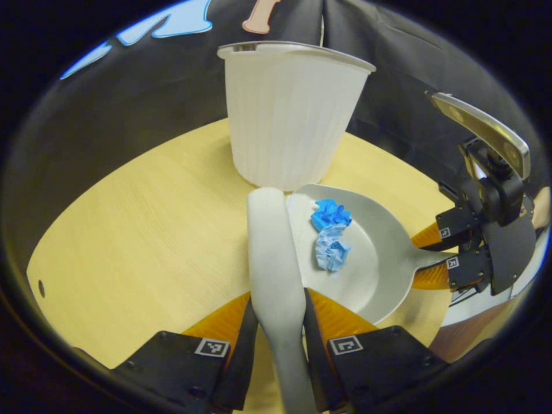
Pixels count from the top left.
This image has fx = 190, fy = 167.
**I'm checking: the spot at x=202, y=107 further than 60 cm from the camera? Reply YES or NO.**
NO

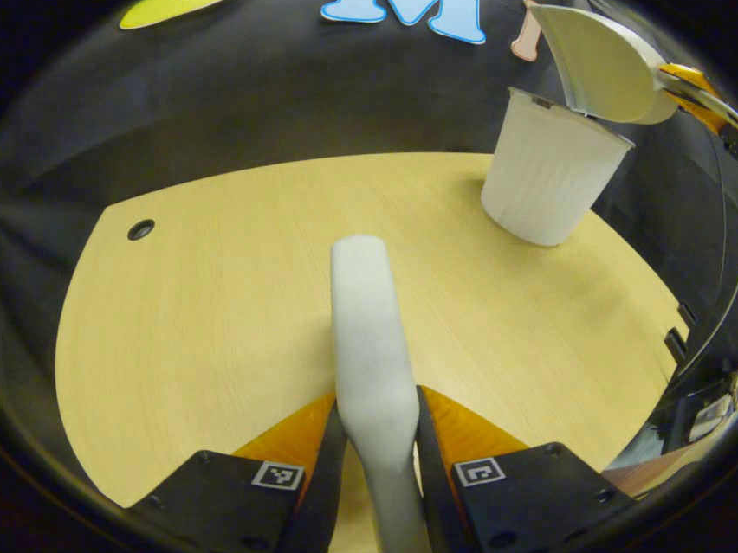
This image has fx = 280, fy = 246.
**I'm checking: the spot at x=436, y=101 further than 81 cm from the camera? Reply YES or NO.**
NO

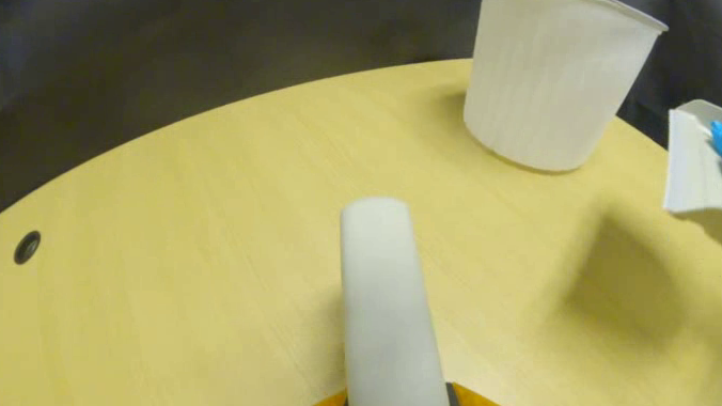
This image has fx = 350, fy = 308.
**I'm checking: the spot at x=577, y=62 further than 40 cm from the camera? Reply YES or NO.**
NO

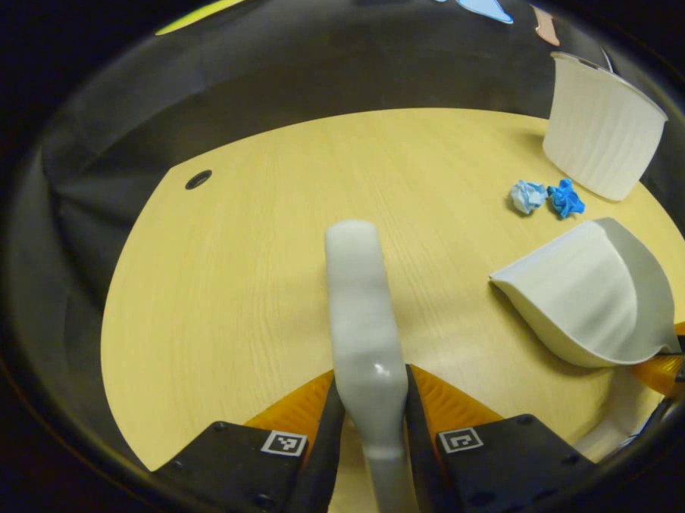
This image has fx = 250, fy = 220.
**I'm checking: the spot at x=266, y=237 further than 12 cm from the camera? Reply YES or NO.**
YES

